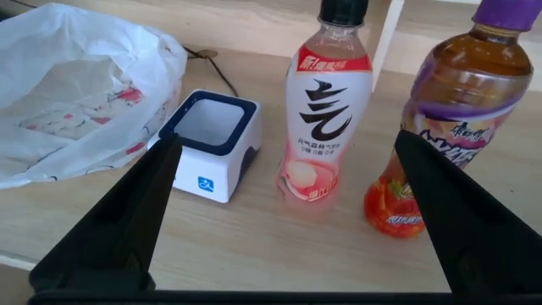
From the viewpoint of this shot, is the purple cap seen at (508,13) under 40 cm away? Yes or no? yes
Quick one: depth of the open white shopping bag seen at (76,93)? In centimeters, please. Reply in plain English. The z-distance from the camera to the open white shopping bag seen at (76,93) is 46.5 cm.
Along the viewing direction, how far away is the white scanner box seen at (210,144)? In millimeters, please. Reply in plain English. The white scanner box seen at (210,144) has a depth from the camera of 294 mm.
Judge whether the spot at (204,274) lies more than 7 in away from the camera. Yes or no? yes
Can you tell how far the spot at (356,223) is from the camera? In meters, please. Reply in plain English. The spot at (356,223) lies at roughly 0.300 m from the camera.
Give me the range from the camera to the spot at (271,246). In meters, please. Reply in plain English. The spot at (271,246) is at a depth of 0.277 m.
